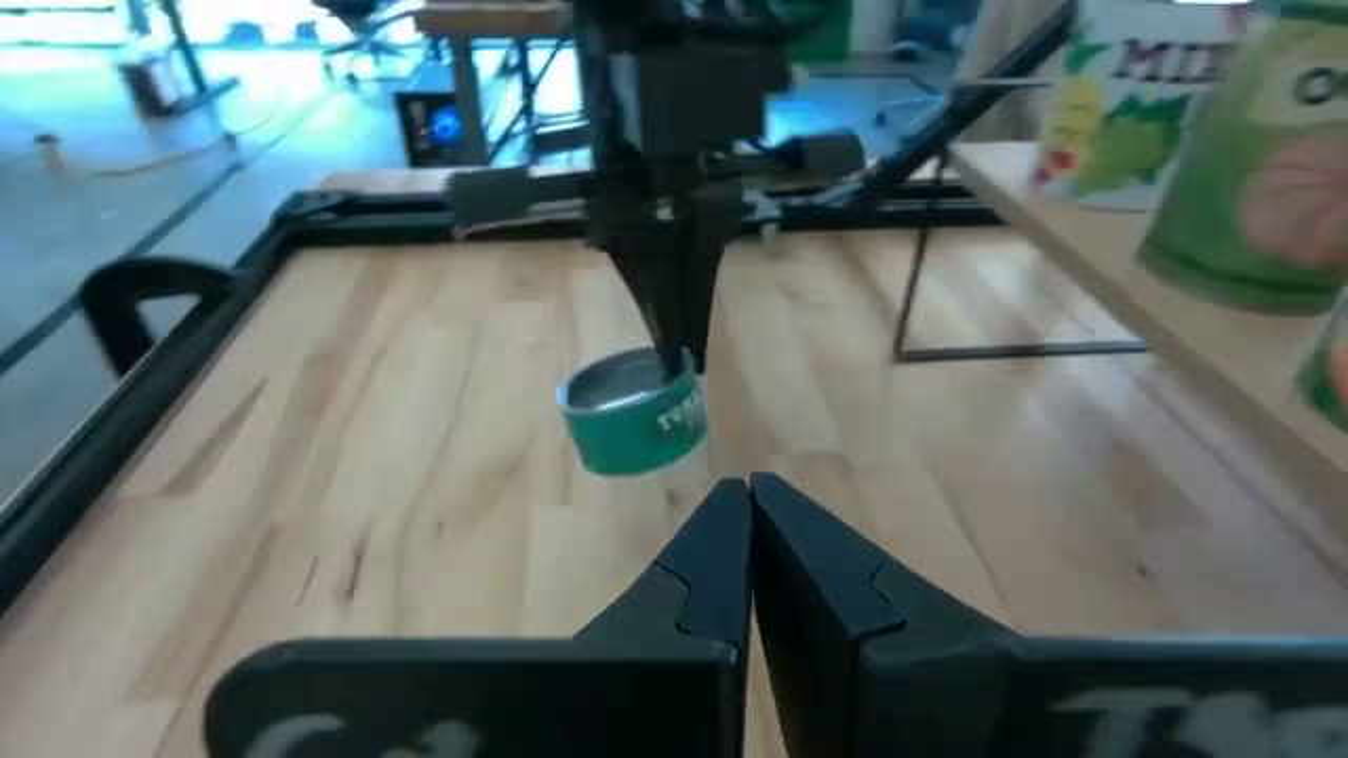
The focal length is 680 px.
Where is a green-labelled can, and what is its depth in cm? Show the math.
Pixel: (1247, 241)
Edge pixels: (1244, 49), (1244, 306)
Size in pixels = 306 - 49 = 257 px
Actual size ≈ 8.5 cm
Distance from the camera = focal length · actual size / size in pixels = 680 · 8.5 / 257 = 22.5 cm
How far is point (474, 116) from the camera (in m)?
1.854
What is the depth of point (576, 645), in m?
0.036
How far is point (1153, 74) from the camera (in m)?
0.278
